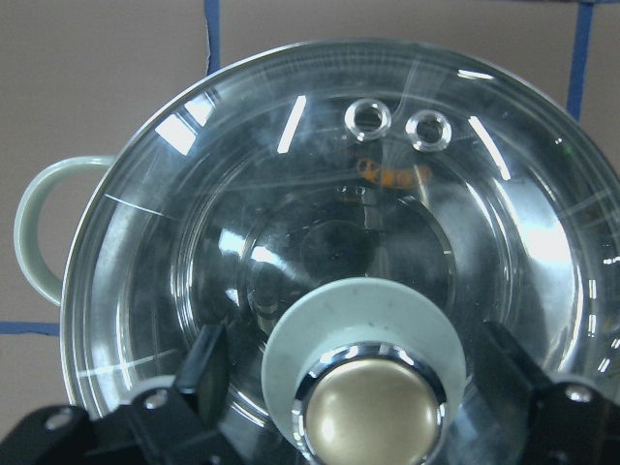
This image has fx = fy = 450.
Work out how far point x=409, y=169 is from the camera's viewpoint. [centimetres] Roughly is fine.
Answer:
19 cm
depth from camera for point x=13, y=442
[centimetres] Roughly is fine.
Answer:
9 cm
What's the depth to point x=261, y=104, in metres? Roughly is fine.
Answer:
0.17 m
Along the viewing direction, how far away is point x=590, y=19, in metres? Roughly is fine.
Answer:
0.29 m
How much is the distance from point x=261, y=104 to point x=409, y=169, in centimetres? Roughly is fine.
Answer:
7 cm
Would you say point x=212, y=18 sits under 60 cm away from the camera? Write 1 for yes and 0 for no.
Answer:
1
